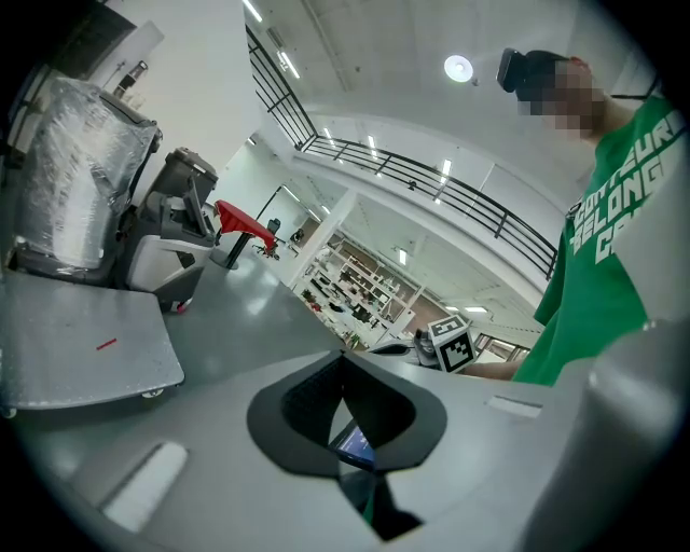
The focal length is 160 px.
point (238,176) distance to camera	4.05 m
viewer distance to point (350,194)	3.08 m
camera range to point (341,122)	5.62 m
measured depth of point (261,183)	4.81 m
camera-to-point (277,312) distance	2.16 m
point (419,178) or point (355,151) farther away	Point (355,151)
